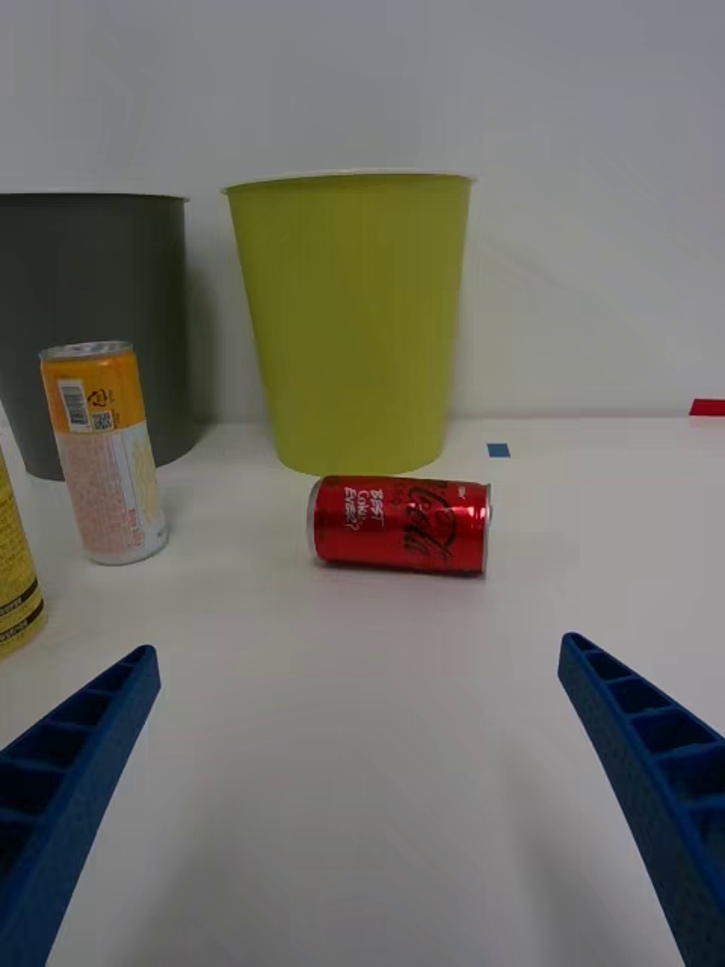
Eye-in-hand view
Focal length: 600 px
Input: With image x growing to the right, if the target is the red can at (385, 522) and the gripper is at the orange can at (97, 404), is the error (target x minus gripper x) negative or positive?
Output: positive
Input: Which vertical rule-of-thirds line is the gray bin at (56, 269) farther from: right or left?
Output: right
Input: Supposing the image were spun a quarter turn four times, would the orange can at (97, 404) lie to the left or right of the red can at (385, 522)?
Output: left
